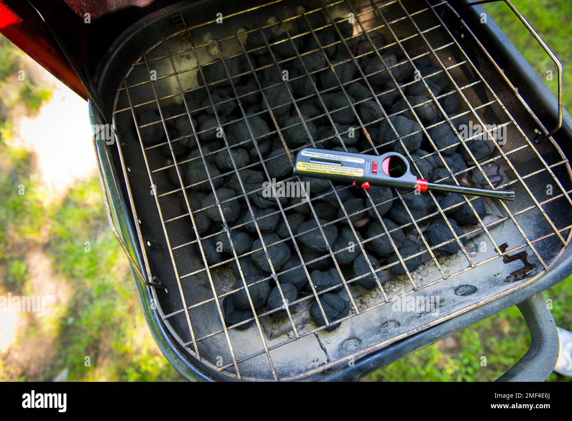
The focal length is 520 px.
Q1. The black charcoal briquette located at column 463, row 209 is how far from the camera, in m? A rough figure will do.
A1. 0.65m.

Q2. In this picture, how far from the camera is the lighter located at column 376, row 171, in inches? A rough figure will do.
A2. 23in.

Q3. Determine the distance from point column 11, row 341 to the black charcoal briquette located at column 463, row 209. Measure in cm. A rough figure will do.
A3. 73cm.

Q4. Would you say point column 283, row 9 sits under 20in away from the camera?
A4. No.

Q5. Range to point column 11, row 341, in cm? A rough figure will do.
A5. 85cm.

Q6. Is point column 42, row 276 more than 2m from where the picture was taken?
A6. No.

